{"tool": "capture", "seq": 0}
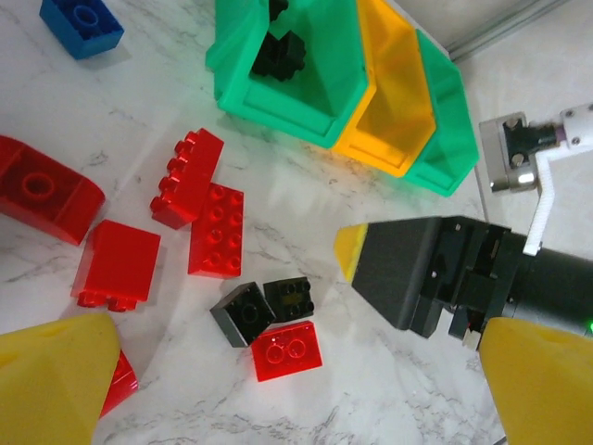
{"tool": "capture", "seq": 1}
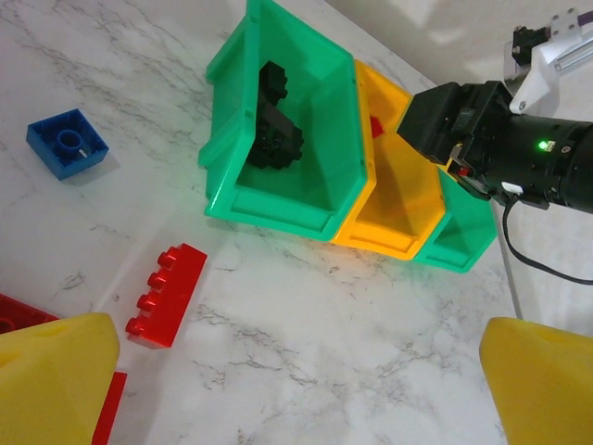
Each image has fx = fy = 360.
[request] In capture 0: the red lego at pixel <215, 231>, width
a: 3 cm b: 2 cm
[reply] a
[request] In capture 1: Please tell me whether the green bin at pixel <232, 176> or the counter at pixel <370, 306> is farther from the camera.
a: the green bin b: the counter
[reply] b
